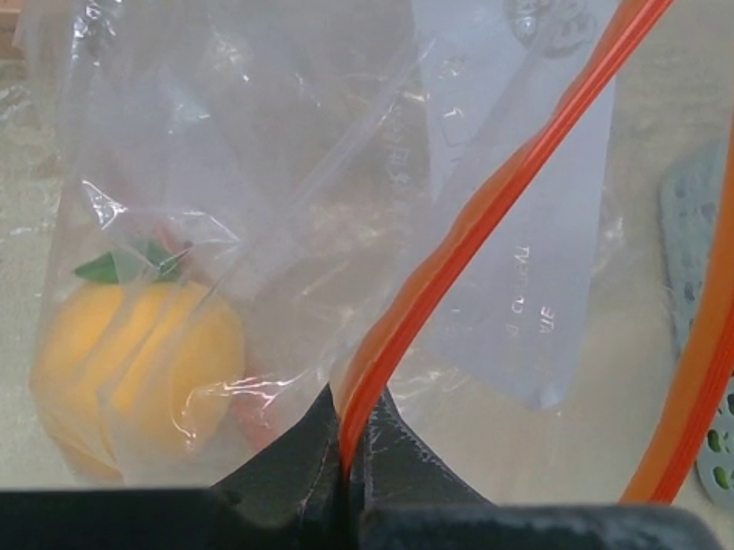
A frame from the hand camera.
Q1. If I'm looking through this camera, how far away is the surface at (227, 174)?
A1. The camera is 33 cm from the surface at (227, 174).

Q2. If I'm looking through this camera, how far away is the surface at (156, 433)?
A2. The camera is 27 cm from the surface at (156, 433).

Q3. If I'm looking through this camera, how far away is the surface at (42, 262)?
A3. The camera is 30 cm from the surface at (42, 262).

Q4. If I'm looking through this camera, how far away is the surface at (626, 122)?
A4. The camera is 40 cm from the surface at (626, 122).

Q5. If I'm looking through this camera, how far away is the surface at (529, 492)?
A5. The camera is 34 cm from the surface at (529, 492).

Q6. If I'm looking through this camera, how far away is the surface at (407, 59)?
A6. The camera is 36 cm from the surface at (407, 59).

